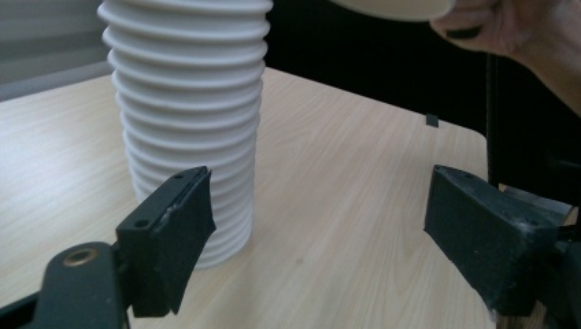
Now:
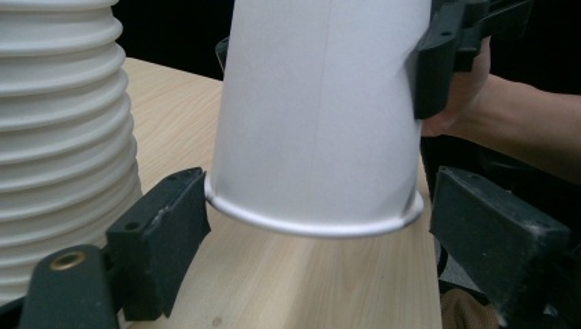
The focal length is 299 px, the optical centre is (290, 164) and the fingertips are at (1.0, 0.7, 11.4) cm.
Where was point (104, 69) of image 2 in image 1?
[247, 78]
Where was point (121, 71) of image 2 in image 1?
[260, 81]
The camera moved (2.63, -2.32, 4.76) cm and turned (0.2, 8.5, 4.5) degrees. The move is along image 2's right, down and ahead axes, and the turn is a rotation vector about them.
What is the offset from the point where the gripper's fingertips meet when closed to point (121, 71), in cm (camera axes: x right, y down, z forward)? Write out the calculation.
Same point in image 1: (260, 81)
Lens distortion: small
Without the rotation = (260, 81) rotated by (-0.2, -8.5, -4.5) degrees = (208, 84)
Disparity in x = 208 - 121 = 87 px
Pixels from centre = 208 - 290 = -82 px
Depth = (focal length × move right - pixels from centre × move ahead) / disparity = (299 × 2.63 - (-82) × 4.76) / 87 = (786.37 - (-390.32)) / 87 = 1176.69 / 87 = 13.5 cm
Right of the camera = (x - centre x) × depth / focal length = (121 - 290) × 13.5 / 299 = -7.6 cm
Down from the camera = (y - centre y) × depth / focal length = (71 - 164) × 13.5 / 299 = -4.2 cm
Offset = (right, down, depth) - fingertips = (-7.6, -4.2, 13.5) - (1.0, 0.7, 11.4) = (-8.6, -4.9, 2.1) cm
Would closing now pinch that exact spot? no
